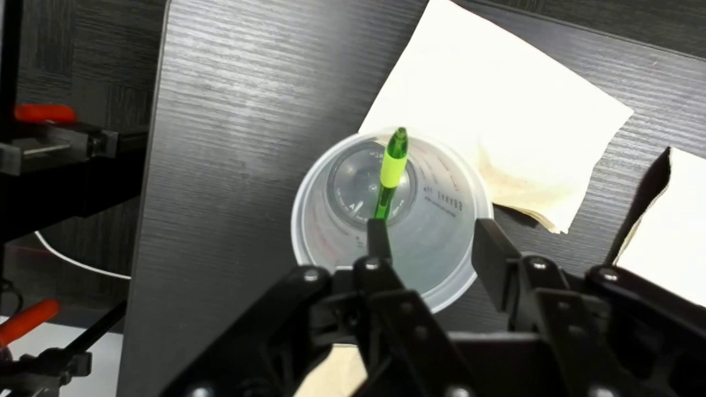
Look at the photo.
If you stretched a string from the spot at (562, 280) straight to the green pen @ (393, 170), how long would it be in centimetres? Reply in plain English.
The distance from the spot at (562, 280) to the green pen @ (393, 170) is 9.2cm.

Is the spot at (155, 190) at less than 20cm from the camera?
nope

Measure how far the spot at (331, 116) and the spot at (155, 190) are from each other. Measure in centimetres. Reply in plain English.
The segment joining the spot at (331, 116) and the spot at (155, 190) has a length of 13.4cm.

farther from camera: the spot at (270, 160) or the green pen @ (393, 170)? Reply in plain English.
Of the spot at (270, 160) and the green pen @ (393, 170), the one farther from the camera is the spot at (270, 160).

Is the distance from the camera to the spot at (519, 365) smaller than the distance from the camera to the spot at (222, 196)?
yep

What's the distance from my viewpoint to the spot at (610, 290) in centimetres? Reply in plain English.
Along the camera's viewing axis, the spot at (610, 290) is 11.3cm out.

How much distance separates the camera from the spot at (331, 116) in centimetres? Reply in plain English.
Looking through the camera, the spot at (331, 116) is about 28.0cm away.

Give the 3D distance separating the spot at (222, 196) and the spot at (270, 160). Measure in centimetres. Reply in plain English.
The straight-line distance between the spot at (222, 196) and the spot at (270, 160) is 4.3cm.

